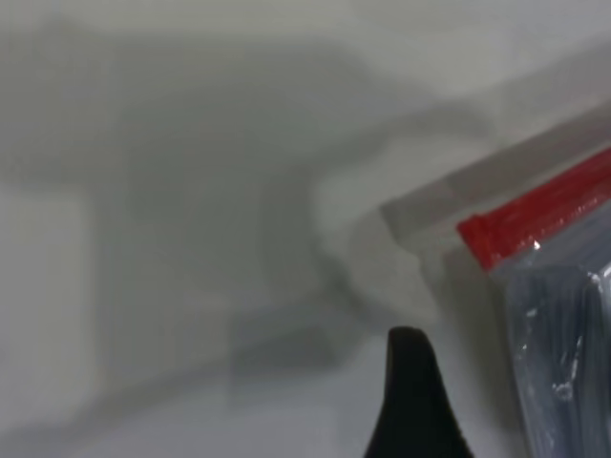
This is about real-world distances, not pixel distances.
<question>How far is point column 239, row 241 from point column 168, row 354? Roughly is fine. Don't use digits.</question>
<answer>Three centimetres.</answer>
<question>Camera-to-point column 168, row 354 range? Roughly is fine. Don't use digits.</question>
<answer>Fourteen centimetres.</answer>
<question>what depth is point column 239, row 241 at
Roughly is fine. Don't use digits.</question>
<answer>Fourteen centimetres.</answer>
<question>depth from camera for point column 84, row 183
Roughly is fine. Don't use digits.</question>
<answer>Thirteen centimetres.</answer>
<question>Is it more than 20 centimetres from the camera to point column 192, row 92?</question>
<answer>No.</answer>
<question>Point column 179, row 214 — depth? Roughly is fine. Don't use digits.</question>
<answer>Thirteen centimetres.</answer>
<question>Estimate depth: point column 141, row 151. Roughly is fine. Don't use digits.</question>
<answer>Thirteen centimetres.</answer>
